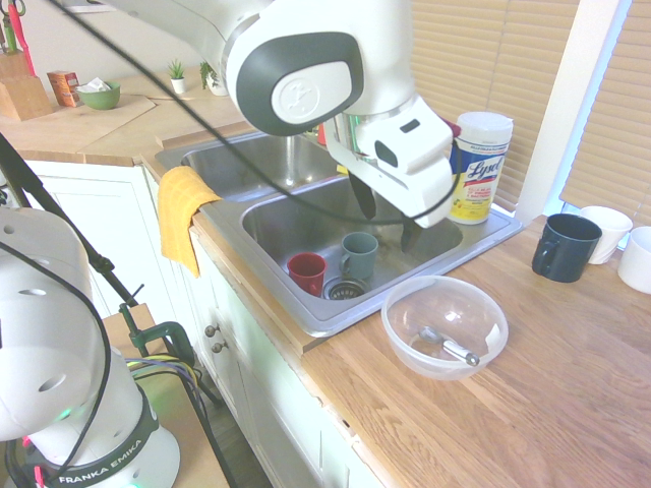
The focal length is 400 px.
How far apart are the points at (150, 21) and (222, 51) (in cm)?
8.2
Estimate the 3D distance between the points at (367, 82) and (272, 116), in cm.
9.3
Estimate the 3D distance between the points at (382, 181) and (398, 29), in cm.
16.3
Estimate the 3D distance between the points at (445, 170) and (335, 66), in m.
0.151
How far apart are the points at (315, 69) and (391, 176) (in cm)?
16.1
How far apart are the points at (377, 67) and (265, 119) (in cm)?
10.7
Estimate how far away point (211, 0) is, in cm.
36.6
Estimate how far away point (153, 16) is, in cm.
35.3
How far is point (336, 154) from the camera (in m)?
0.527
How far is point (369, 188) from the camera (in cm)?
55.1
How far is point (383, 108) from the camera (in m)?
0.374
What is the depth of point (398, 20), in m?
0.325
